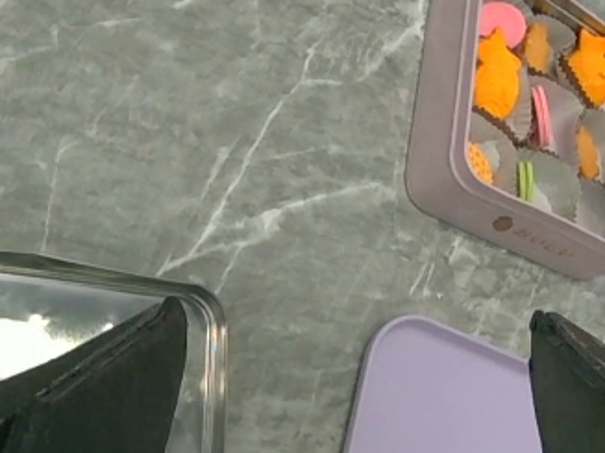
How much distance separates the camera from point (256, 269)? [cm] 39.3
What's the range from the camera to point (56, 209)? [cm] 35.2
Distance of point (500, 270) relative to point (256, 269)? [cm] 18.0
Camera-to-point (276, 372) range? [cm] 38.1
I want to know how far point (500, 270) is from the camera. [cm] 47.9
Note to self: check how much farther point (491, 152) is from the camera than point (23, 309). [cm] 14.5
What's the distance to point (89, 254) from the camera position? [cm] 35.4
